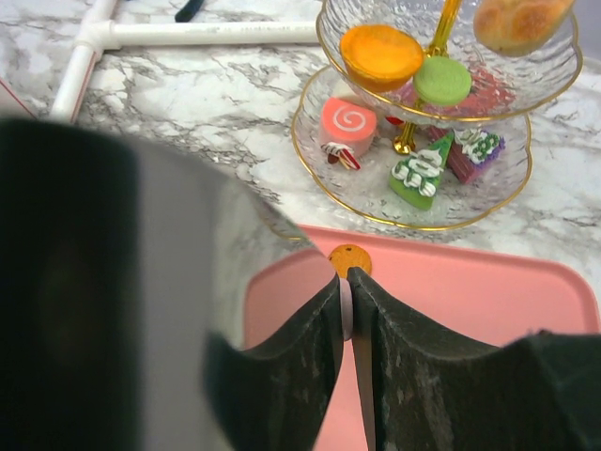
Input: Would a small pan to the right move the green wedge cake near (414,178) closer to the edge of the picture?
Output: no
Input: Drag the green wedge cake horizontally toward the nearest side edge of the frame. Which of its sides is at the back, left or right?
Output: left
